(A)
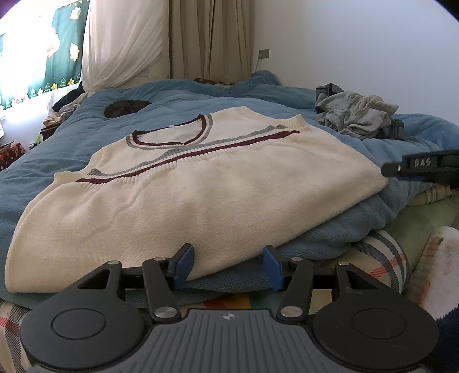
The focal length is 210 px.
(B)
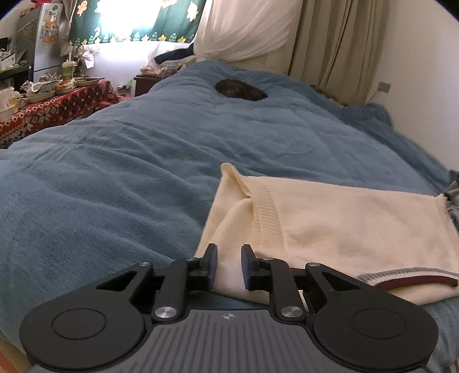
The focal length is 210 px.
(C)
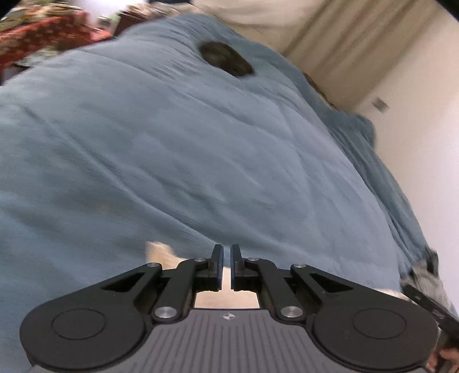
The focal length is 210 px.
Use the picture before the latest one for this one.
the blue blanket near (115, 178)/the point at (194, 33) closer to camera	The blue blanket near (115, 178).
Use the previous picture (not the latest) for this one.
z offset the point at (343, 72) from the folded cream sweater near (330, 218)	1.205 m.
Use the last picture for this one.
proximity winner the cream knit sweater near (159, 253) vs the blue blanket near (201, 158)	The cream knit sweater.
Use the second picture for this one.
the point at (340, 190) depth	0.277 m.
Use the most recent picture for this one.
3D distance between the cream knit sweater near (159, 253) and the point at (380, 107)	1.834 m.
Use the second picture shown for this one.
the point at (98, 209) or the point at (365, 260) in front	The point at (98, 209).
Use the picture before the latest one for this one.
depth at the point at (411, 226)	0.217 m.
